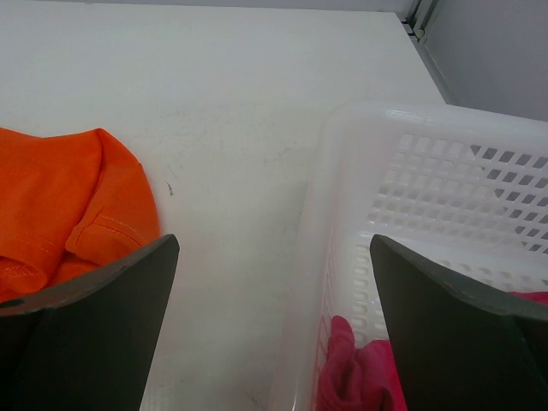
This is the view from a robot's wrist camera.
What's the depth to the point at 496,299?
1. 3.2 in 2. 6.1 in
1

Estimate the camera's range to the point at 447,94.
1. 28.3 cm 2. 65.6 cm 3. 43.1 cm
3

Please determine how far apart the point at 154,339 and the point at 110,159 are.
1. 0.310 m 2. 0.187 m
2

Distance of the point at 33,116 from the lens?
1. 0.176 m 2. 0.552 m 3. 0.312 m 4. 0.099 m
3

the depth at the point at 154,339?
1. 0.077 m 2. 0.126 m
2

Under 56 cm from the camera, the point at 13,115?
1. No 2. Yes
2

